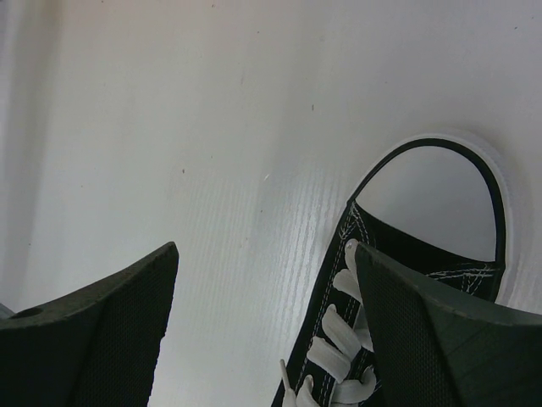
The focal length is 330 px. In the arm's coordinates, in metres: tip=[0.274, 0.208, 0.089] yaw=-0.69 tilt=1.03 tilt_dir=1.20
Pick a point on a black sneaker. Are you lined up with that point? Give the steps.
Black sneaker: at (432, 205)
Where the gripper would land if lowered straight down: (322, 244)
Offset right in the picture ≈ 0.068 m
Offset up in the picture ≈ 0.020 m
Picture right, in the arm's axes = (cos(yaw), sin(yaw)) = (cos(-0.69), sin(-0.69)) = (0.771, -0.637)
Picture up, in the arm's axes = (-sin(yaw), cos(yaw)) = (0.637, 0.771)
Move = offset right × picture right + offset up × picture up = 0.068 × (0.771, -0.637) + 0.020 × (0.637, 0.771) = (0.065, -0.028) m
Goal = tip + move = (0.274, 0.208) + (0.065, -0.028) = (0.339, 0.180) m
Length of the move = √(0.065² + (-0.028)²) = 0.071 m
Lined up (within 0.02 m)? 0.071 ≥ 0.02, so no
